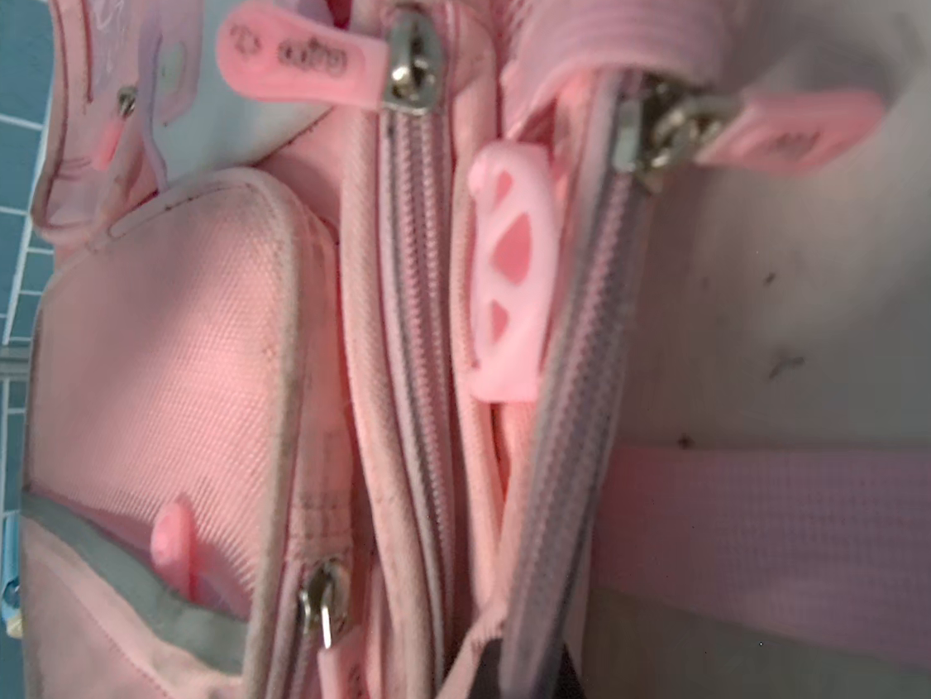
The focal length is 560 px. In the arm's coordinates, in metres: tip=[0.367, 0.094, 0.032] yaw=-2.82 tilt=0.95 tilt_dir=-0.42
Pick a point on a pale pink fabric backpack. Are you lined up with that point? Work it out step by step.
Pale pink fabric backpack: at (391, 39)
Where the gripper would land if lowered straight down: (585, 632)
Error right in the image ≈ 0.001 m
Error up in the image ≈ 0.092 m
Image right, in the arm's axes = (cos(yaw), sin(yaw)) = (cos(-2.82), sin(-2.82)) = (-0.949, -0.316)
Image up, in the arm's axes = (-sin(yaw), cos(yaw)) = (0.316, -0.949)
Move = error right · image right + error up · image up = 0.001 · (-0.949, -0.316) + 0.092 · (0.316, -0.949) = (0.028, -0.088) m
Goal = tip + move = (0.367, 0.094) + (0.028, -0.088) = (0.395, 0.006) m
Length of the move = √(0.028² + (-0.088)²) = 0.092 m
Lined up (within 0.02 m)? 0.092 ≥ 0.02, so no
